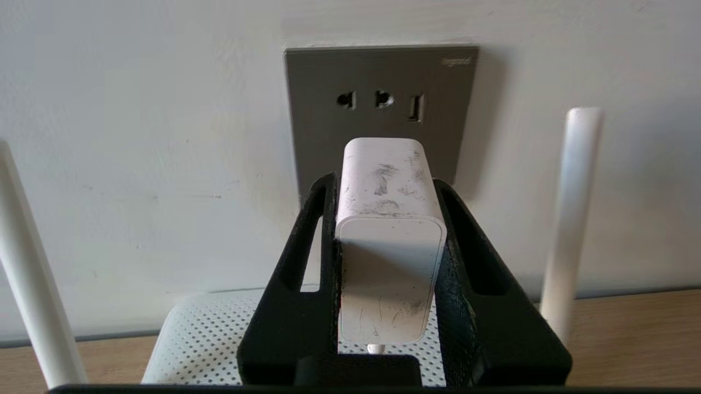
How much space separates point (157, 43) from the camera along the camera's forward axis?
0.16 m

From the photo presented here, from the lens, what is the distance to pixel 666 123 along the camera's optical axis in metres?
0.20

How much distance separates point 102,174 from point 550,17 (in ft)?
0.77

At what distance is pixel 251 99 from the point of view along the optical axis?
0.565 ft

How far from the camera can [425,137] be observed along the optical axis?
183 millimetres

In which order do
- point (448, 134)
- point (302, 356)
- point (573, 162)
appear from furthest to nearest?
point (448, 134)
point (573, 162)
point (302, 356)

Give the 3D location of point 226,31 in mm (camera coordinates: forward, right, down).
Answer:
(156, -54, -75)

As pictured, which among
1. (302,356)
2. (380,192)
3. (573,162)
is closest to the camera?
(302,356)

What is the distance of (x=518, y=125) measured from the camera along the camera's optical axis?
19.3 cm

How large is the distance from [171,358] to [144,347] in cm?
5.7

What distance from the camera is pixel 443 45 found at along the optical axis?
0.533 feet

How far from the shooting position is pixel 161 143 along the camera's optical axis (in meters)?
0.18

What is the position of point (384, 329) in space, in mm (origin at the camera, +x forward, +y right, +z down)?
(114, 11, 40)

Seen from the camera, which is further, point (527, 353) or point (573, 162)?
point (573, 162)

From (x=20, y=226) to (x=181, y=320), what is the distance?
110 mm

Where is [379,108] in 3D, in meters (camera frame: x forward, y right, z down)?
(0.172, 0.014, -0.045)

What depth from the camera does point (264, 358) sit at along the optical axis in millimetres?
65

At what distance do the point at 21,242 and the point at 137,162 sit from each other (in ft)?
0.20

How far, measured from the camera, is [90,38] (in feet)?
0.50

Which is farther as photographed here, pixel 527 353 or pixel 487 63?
pixel 487 63

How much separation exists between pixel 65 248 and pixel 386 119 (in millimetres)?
200

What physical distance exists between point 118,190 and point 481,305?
195 millimetres

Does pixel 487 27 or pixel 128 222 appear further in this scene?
pixel 128 222
